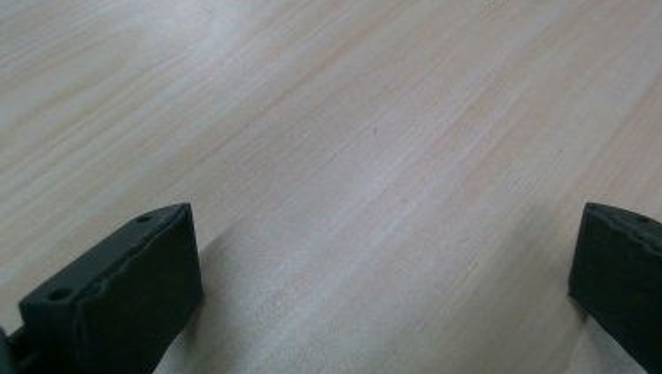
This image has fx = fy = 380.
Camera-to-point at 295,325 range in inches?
3.8 inches

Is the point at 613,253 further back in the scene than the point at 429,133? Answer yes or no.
No

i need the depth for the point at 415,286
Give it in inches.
3.9 inches

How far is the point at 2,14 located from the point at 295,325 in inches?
6.3 inches

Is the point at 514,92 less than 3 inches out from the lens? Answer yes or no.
No

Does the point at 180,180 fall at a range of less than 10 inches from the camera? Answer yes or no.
Yes

